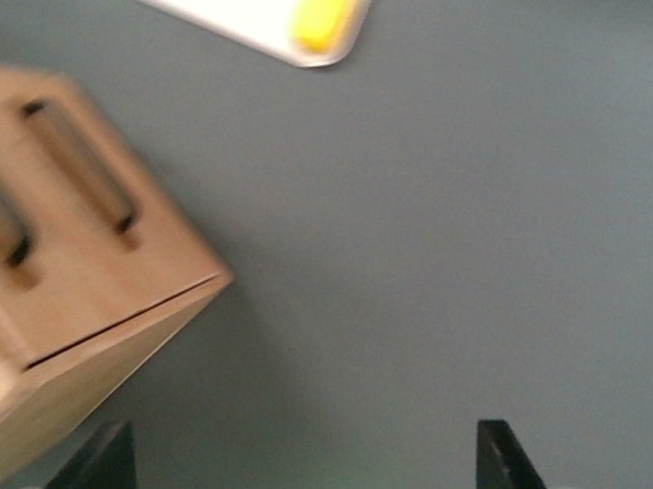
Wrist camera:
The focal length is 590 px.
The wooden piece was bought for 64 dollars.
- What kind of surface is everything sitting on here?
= Everything sits on a plain, smooth grey surface.
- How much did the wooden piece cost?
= 64 dollars
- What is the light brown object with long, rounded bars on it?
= It looks like a small wooden cabinet or box with handles.
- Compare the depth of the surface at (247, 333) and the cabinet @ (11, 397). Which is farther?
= surface at (247, 333)
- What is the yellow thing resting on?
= A white tray-like object
